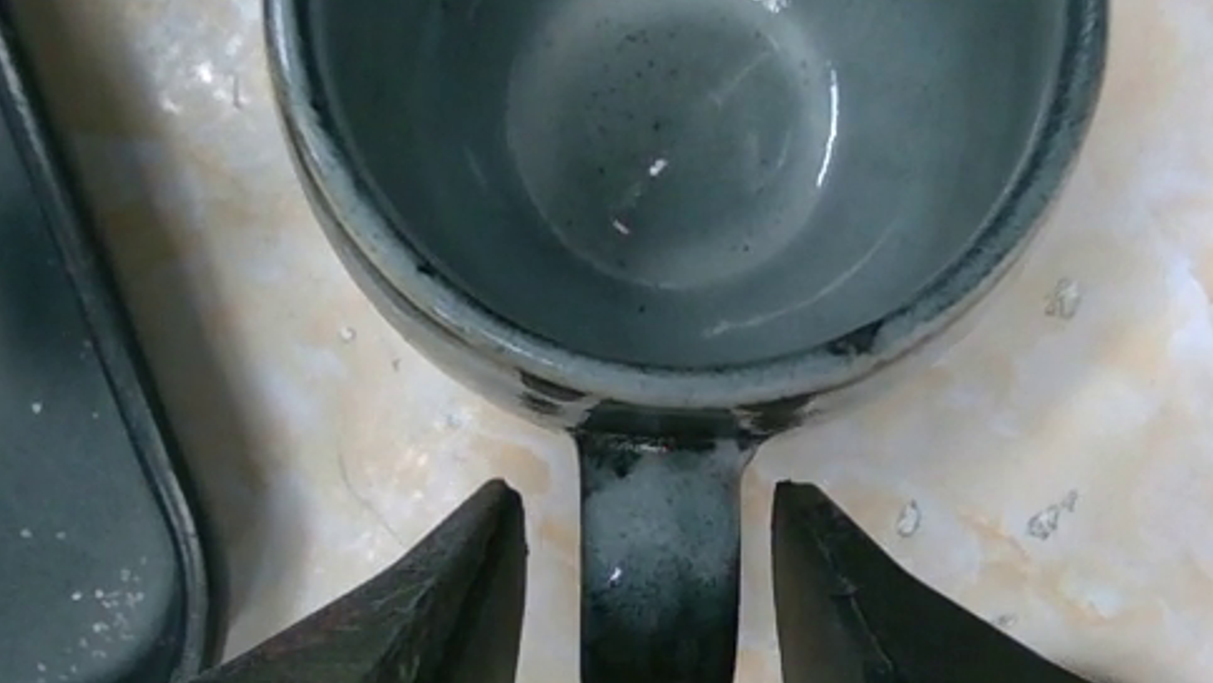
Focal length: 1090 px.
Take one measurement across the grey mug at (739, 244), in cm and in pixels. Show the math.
Real size: about 6.4 cm
Edges: (335, 244), (1023, 244)
Size in the image = 1023 - 335 = 688 px
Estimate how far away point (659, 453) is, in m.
0.117
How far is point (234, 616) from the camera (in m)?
0.187
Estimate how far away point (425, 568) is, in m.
0.108
